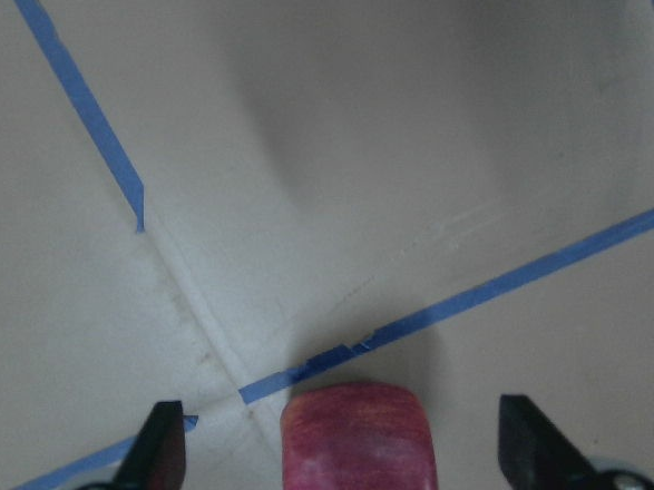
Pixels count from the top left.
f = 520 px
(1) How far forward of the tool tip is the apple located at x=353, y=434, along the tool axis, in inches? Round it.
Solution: 2
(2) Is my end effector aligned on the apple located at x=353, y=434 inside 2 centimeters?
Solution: No.
